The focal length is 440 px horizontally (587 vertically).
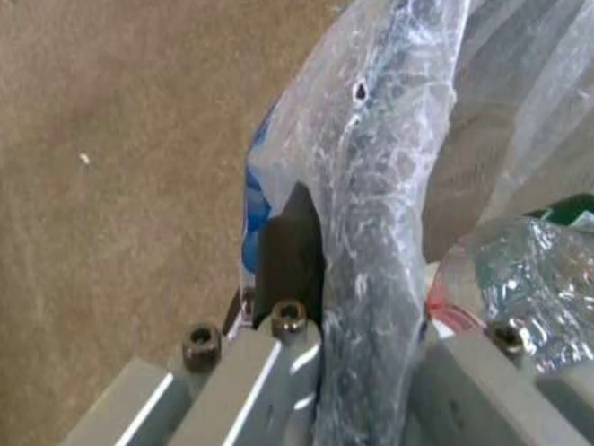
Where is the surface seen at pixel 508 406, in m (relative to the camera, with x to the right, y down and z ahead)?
(0.035, 0.023, 0.073)

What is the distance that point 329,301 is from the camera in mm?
98

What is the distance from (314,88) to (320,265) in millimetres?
36

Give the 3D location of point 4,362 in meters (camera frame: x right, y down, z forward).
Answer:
(-0.305, 0.110, 0.442)

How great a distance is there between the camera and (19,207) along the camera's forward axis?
51.0cm

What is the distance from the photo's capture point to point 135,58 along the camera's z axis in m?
0.582

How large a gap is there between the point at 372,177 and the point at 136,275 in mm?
422

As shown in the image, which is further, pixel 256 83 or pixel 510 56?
pixel 256 83

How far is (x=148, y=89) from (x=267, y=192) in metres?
0.483

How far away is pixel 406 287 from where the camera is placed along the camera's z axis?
0.090 m

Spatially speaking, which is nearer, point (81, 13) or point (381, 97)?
point (381, 97)

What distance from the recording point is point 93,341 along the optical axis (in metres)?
0.446

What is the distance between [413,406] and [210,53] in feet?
1.773

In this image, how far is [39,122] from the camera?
555 millimetres

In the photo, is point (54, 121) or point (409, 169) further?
point (54, 121)

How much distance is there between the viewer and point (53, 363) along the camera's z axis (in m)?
0.440

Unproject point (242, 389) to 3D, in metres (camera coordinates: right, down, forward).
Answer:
(-0.010, 0.022, 0.078)

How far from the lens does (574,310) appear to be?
0.144 meters

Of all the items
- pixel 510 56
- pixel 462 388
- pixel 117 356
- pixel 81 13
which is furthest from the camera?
pixel 81 13

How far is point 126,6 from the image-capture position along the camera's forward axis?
0.620 m

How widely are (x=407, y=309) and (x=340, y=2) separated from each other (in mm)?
558

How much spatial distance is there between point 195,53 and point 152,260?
229 mm

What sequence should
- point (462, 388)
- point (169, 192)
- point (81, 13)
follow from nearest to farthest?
point (462, 388)
point (169, 192)
point (81, 13)
